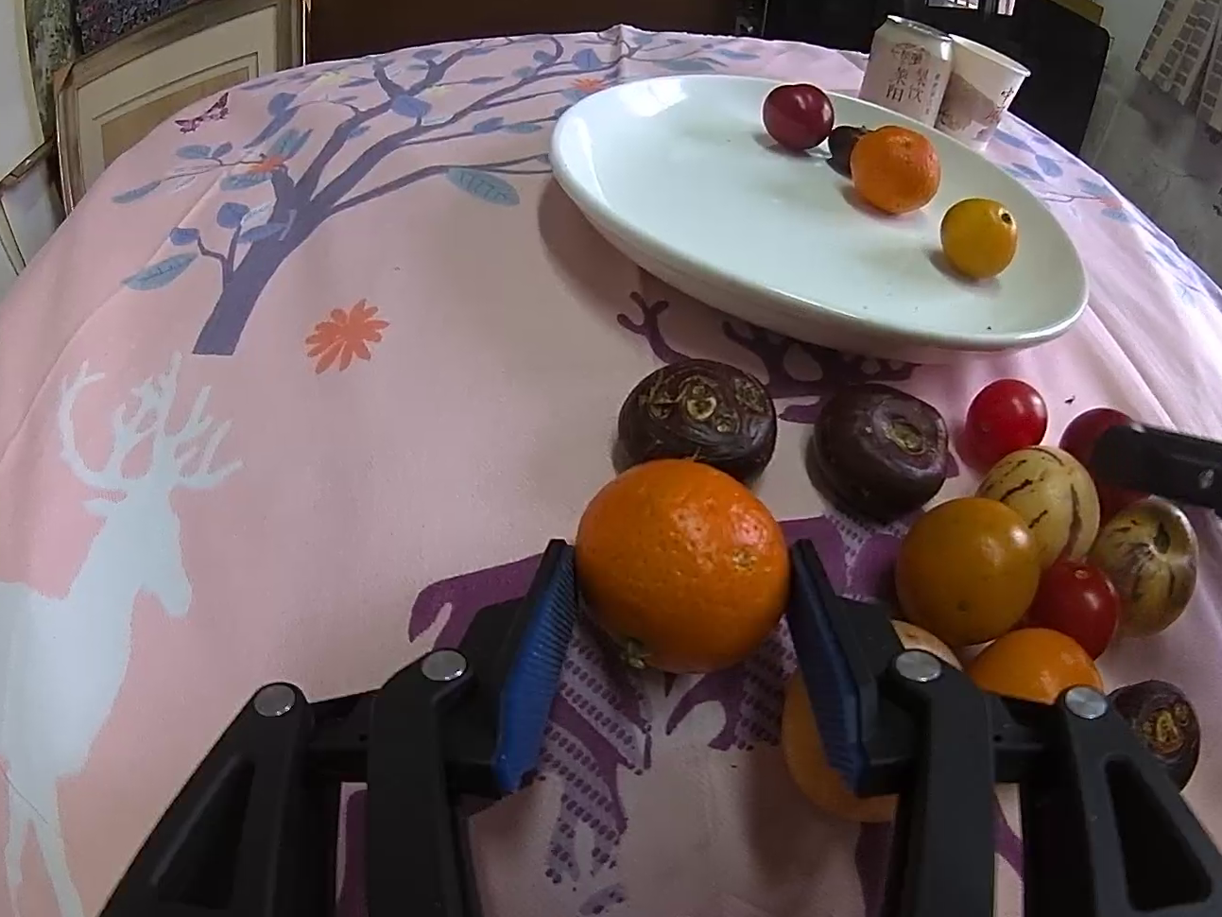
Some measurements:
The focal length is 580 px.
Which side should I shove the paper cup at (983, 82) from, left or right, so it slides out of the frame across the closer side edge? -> left
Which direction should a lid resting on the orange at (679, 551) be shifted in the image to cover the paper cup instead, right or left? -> right
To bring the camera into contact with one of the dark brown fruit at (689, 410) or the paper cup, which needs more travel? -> the paper cup
